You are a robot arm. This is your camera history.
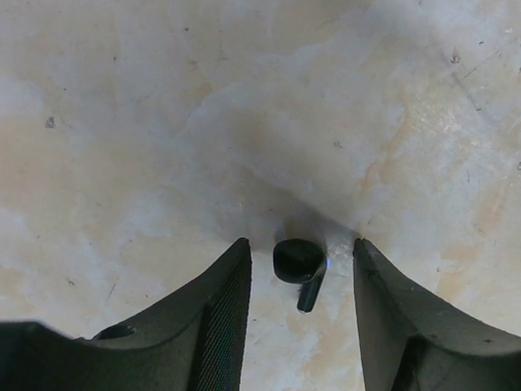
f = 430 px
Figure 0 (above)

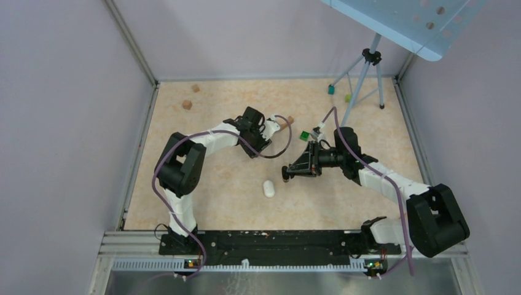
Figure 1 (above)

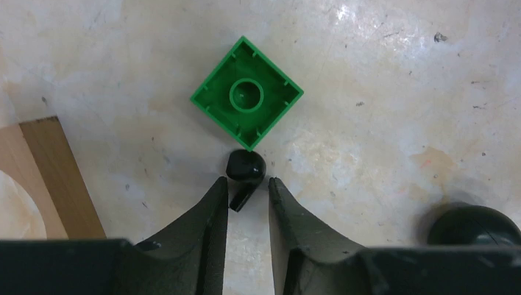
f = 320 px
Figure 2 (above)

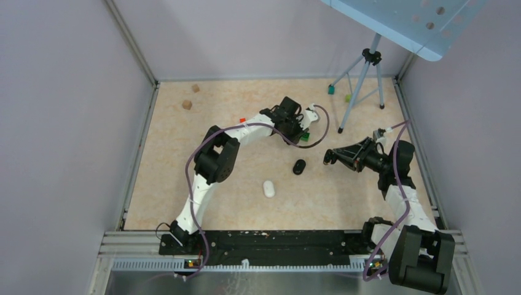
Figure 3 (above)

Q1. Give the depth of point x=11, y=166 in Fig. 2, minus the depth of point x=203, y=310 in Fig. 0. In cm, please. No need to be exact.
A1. 4

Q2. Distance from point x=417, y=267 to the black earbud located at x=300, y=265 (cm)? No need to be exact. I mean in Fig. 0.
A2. 4

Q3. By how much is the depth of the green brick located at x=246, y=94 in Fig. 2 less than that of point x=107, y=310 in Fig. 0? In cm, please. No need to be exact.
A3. 5

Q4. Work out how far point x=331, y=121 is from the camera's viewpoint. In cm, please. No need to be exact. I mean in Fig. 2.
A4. 15

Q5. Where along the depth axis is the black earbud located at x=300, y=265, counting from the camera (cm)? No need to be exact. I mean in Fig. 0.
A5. 15

